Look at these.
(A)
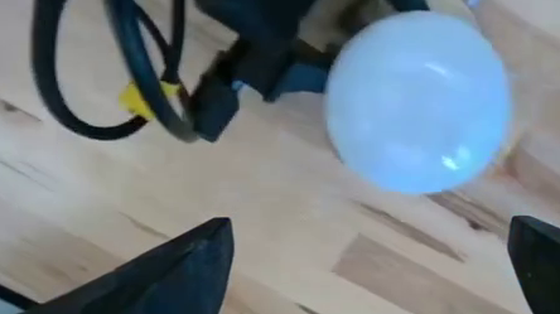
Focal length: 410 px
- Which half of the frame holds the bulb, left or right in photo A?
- right
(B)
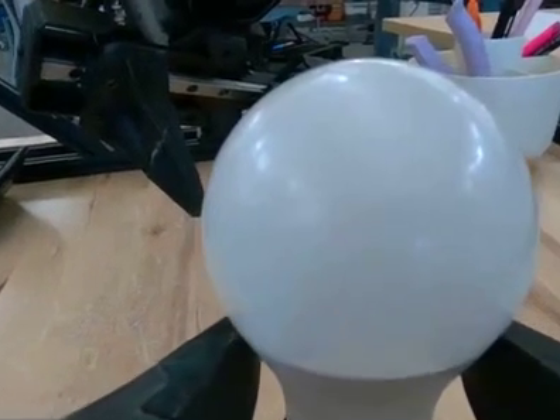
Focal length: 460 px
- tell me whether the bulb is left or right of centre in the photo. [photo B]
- right
